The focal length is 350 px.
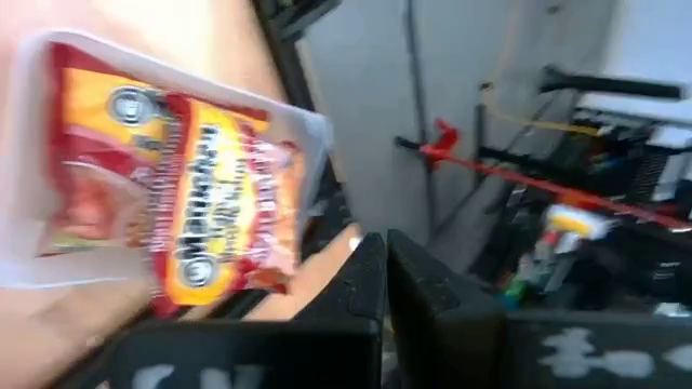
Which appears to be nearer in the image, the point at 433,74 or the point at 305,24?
the point at 305,24

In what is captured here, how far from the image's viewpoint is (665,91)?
233.5 cm

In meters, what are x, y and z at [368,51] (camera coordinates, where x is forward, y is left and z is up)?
(1.428, -0.091, 0.585)

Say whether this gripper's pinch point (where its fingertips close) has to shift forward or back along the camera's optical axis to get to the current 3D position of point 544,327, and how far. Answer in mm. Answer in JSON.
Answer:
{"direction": "back", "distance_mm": 74}

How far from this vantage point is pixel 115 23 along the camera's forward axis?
20.9 centimetres

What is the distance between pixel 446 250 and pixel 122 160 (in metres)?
2.46

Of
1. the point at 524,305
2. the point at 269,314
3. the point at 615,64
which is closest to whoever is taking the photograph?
the point at 269,314

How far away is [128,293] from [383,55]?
1.43 meters

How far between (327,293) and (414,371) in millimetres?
26

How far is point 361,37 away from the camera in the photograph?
1384mm

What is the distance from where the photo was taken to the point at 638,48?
2974 mm

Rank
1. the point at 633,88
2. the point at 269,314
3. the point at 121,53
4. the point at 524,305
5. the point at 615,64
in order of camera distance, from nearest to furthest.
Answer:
1. the point at 121,53
2. the point at 269,314
3. the point at 524,305
4. the point at 633,88
5. the point at 615,64

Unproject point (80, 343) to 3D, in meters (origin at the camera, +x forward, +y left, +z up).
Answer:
(0.260, 0.199, -0.111)

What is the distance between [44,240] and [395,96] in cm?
154.4

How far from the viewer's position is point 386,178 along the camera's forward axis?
1773 mm

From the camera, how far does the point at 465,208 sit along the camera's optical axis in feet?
8.11

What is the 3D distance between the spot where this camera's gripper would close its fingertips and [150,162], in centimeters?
15.8

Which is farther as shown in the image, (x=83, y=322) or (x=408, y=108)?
(x=408, y=108)

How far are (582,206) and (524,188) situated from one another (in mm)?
1214

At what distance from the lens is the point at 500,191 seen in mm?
2795

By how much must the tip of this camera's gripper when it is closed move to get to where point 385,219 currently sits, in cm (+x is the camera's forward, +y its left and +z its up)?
(177.0, -20.0, -11.5)

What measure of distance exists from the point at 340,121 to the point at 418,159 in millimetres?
640

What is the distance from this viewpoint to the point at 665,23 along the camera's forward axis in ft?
9.29

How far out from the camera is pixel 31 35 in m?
0.19

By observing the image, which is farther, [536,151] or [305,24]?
[536,151]

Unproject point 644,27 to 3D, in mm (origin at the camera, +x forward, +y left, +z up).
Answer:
(2926, -2515, 1407)

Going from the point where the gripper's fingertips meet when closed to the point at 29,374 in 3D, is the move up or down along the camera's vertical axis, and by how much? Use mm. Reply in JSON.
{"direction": "down", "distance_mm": 107}
